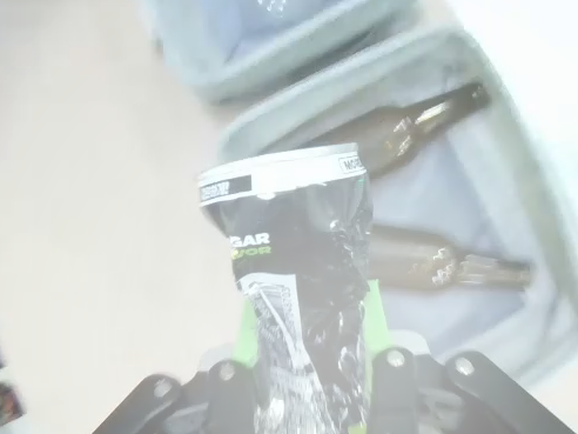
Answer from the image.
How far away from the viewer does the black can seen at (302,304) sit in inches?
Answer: Its depth is about 4.9 in.
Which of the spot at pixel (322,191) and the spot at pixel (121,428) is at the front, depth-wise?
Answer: The spot at pixel (121,428) is closer to the camera.
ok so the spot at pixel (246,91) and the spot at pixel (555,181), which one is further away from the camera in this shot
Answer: That would be the spot at pixel (246,91).
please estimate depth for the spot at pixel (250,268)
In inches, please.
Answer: Depth: 4.9 in.
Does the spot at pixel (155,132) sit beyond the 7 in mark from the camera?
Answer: yes
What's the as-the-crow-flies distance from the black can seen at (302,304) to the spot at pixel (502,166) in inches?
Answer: About 11.8 in apart.
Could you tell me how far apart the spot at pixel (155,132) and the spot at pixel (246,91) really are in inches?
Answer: That's roughly 4.1 in.
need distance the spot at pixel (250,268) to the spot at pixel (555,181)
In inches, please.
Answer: Straight line: 10.6 in.
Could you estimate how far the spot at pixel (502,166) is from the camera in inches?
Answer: Around 13.7 in.
